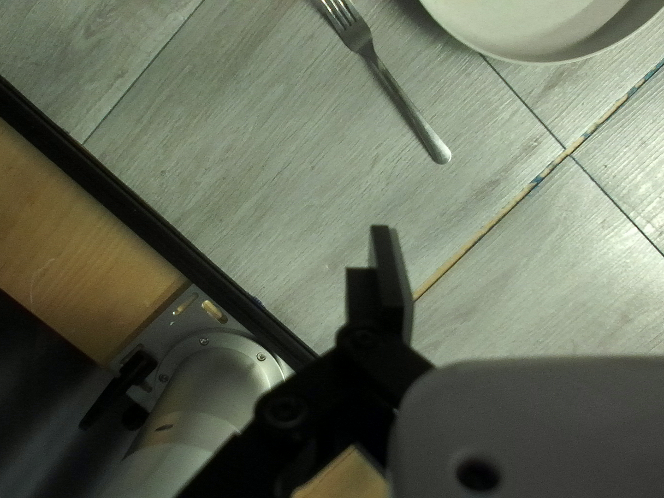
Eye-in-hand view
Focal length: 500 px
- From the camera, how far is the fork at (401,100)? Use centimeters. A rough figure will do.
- About 42 centimeters
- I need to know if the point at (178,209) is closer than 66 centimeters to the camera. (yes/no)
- Yes
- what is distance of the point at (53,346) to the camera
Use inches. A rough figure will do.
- About 30 inches
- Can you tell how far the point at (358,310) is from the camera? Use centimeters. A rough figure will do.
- About 12 centimeters
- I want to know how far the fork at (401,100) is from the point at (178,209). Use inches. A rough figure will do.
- About 9 inches
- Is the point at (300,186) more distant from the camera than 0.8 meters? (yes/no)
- No
